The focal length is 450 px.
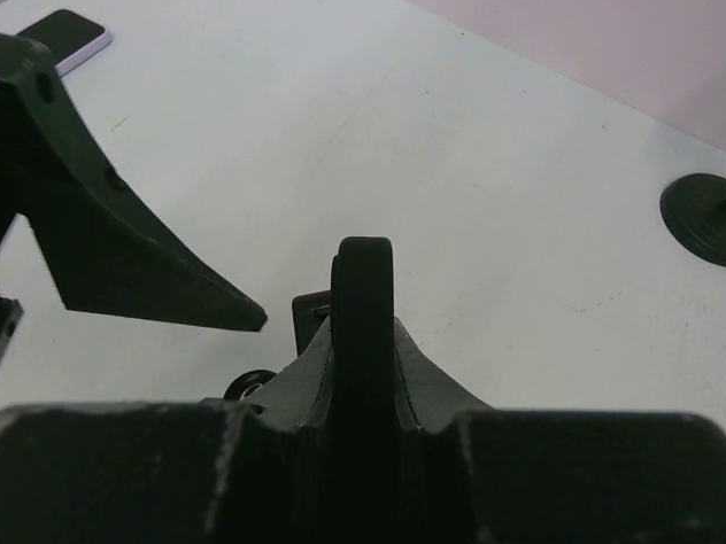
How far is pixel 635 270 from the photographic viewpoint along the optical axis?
1.452 feet

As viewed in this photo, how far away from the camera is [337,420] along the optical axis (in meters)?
0.090

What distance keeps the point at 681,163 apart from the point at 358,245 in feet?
1.883

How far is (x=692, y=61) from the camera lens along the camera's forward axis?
48.5 centimetres

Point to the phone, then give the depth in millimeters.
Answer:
(67, 37), 502 millimeters

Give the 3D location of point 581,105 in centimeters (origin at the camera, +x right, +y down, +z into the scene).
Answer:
(27.0, -20.6, 54.8)

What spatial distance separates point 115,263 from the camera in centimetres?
15.5

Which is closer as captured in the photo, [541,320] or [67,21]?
[541,320]

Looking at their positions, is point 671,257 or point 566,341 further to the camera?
point 671,257

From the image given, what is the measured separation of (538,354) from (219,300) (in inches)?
12.10

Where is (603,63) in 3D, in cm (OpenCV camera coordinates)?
(29.1, -25.2, 53.5)

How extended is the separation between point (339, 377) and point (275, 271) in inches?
12.65

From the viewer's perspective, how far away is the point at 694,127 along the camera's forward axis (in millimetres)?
532

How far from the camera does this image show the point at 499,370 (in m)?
0.381

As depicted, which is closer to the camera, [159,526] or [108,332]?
[159,526]

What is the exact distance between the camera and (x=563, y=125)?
1.735 feet

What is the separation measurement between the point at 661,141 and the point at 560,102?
0.128m

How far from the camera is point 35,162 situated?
0.122m
